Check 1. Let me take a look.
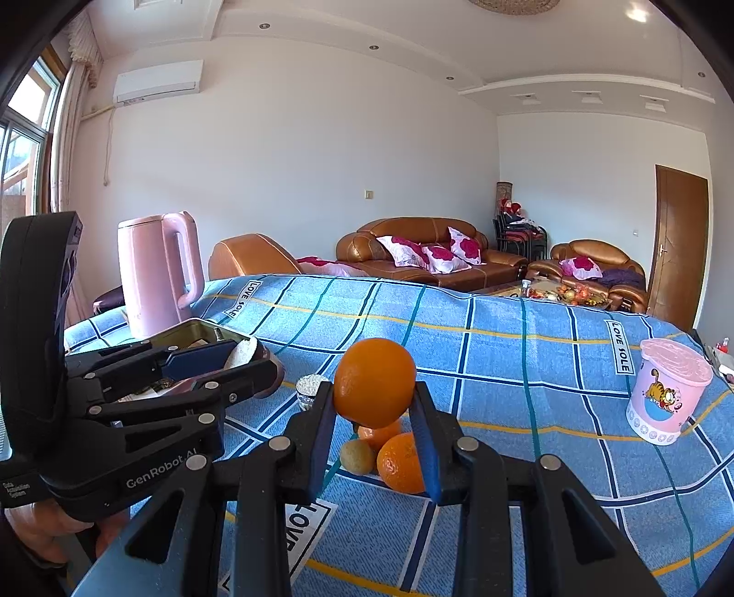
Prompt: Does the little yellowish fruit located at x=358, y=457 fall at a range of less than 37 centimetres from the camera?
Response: yes

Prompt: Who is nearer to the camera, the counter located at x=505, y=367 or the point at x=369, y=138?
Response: The counter located at x=505, y=367, I think.

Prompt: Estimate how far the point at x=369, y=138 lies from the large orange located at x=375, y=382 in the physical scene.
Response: Approximately 304.3 centimetres.

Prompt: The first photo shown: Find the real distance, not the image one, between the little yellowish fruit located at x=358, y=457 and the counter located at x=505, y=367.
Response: Just about 21.5 centimetres.

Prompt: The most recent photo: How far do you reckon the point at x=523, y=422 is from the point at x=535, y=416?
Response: It's about 1.7 centimetres.

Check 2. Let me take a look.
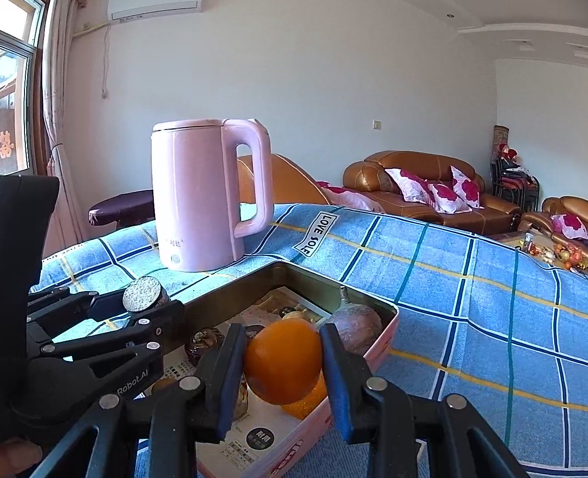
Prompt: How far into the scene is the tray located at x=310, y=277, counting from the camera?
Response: I'd estimate 28.8 centimetres.

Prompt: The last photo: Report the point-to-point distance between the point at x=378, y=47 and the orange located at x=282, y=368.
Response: About 313.3 centimetres, straight-line.

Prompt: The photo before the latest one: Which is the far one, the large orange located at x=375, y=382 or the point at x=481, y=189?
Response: The point at x=481, y=189 is more distant.

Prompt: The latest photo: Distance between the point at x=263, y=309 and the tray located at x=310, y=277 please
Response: I get 6.3 centimetres.

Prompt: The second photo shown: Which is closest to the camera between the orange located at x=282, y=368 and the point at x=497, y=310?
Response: the orange located at x=282, y=368

